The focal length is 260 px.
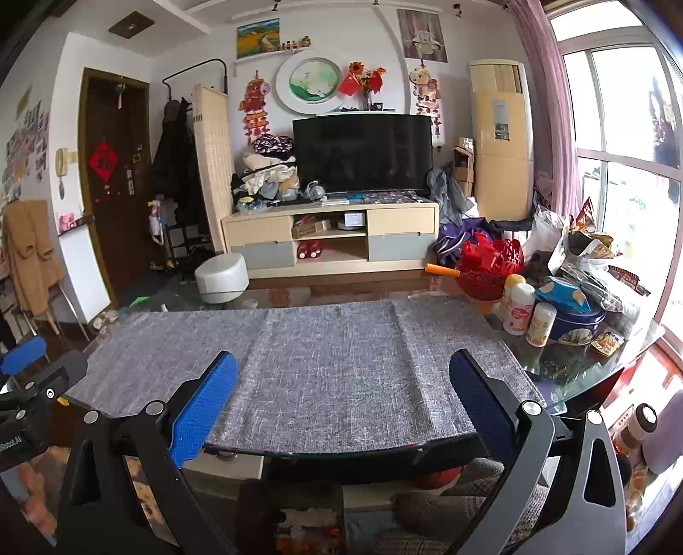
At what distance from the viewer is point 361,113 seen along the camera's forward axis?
173.0cm

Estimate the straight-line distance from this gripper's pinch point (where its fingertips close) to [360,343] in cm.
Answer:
39.0

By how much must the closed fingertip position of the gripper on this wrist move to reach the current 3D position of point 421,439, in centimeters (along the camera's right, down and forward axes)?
(10.8, 17.7, 16.8)

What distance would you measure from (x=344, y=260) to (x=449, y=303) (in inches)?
47.70

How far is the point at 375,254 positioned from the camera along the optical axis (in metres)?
1.738

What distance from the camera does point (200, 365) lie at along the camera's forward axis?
45.9cm

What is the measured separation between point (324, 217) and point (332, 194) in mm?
270

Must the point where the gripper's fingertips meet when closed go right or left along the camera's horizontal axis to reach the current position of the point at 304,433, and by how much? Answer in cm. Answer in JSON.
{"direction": "left", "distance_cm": 5.3}

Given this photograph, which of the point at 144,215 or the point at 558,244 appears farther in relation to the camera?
the point at 144,215

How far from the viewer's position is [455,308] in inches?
23.20

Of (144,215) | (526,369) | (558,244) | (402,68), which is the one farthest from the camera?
(144,215)

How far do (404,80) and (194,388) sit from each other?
7.810 feet

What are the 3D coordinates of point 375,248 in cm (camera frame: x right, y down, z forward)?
(22.7, -21.2, 172.0)

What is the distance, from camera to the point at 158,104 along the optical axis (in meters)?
1.612

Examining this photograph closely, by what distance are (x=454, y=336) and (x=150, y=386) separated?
2.055ft

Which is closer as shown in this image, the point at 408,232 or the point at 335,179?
the point at 408,232

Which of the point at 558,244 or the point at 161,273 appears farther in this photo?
the point at 161,273

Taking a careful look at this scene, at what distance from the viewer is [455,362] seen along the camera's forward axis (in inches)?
4.01

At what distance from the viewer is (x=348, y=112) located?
1785mm

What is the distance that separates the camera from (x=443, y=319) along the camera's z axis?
1.809 feet

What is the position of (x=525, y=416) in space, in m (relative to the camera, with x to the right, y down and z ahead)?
(0.058, 0.043, 0.060)

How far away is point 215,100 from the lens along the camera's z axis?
1416 mm

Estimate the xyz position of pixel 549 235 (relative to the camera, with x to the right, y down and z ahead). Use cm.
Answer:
(57.5, -12.4, 55.0)

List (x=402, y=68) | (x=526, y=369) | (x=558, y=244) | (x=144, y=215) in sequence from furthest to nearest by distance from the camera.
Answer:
(x=144, y=215) > (x=402, y=68) > (x=558, y=244) > (x=526, y=369)

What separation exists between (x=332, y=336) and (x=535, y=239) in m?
0.653

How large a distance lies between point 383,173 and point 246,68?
5.057 ft

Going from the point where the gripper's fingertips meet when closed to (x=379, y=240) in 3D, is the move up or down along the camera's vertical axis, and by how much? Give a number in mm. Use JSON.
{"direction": "up", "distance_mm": 297}
